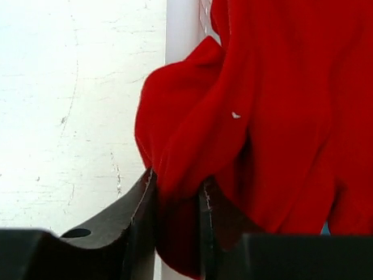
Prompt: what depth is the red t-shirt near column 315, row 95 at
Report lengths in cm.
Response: 16cm

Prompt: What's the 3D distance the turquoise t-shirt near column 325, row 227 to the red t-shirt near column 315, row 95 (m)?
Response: 0.08m

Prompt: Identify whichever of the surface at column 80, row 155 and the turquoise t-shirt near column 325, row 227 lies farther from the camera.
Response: The surface at column 80, row 155

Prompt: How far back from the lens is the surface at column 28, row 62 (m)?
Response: 0.27m

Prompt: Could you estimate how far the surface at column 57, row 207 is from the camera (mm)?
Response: 252mm

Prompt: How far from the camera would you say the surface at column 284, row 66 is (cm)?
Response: 16cm

